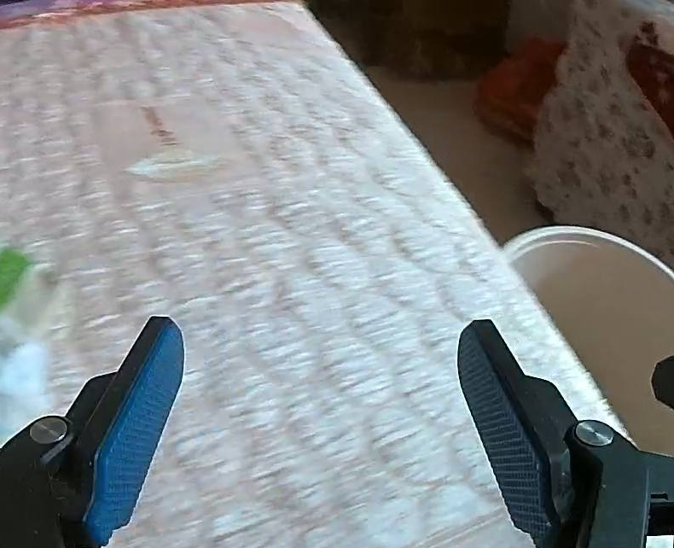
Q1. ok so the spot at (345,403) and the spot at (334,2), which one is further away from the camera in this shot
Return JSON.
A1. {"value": "spot at (334,2)"}

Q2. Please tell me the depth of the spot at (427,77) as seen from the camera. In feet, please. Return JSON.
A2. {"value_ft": 4.6}

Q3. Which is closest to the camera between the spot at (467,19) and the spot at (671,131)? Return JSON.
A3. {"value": "spot at (671,131)"}

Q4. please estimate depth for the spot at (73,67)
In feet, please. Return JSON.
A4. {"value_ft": 1.4}

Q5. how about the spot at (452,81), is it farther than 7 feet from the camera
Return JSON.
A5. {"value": false}

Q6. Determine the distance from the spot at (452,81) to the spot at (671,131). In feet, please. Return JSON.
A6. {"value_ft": 2.9}

